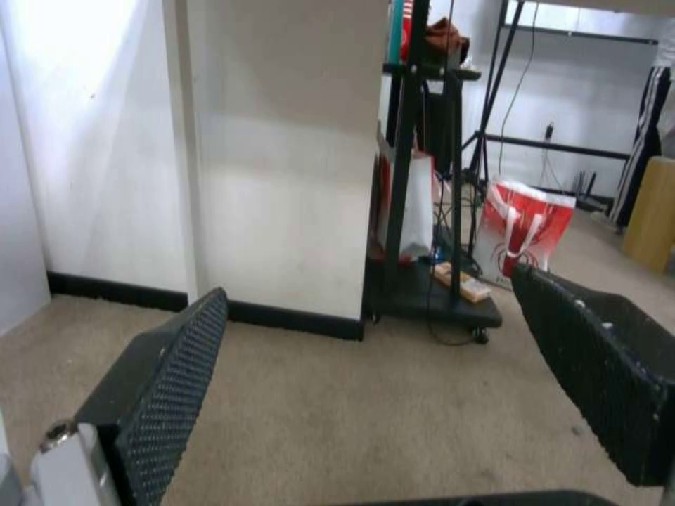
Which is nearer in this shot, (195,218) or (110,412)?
(110,412)

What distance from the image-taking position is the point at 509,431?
0.760m

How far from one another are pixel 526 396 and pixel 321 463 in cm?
54.7

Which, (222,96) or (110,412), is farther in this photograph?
(222,96)

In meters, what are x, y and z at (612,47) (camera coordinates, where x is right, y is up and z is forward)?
(2.030, 1.200, 2.533)

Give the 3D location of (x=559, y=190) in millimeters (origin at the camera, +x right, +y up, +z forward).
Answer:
(1831, 442, 2843)

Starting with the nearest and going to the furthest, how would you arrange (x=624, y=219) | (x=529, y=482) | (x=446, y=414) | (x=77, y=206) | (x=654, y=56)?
(x=529, y=482), (x=446, y=414), (x=77, y=206), (x=624, y=219), (x=654, y=56)

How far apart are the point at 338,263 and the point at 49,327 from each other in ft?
2.512

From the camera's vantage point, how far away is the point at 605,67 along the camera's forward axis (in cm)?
257.8

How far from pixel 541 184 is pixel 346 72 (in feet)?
8.733

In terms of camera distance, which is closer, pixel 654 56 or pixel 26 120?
pixel 26 120

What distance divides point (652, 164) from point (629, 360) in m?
2.294

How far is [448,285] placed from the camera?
43.98 inches

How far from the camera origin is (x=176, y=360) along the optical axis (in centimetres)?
8.1

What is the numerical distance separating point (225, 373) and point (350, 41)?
64.6cm

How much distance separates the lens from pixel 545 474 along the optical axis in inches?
26.85

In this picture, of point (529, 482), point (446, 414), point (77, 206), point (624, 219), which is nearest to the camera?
point (529, 482)

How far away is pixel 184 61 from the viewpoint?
0.702 meters

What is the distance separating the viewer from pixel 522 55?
261.2 centimetres

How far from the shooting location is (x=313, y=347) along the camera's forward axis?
36.49 inches

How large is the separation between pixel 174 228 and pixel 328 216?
42.4cm

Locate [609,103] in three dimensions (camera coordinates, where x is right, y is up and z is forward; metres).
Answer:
(2.109, 0.924, 2.652)

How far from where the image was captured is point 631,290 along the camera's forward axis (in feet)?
4.825
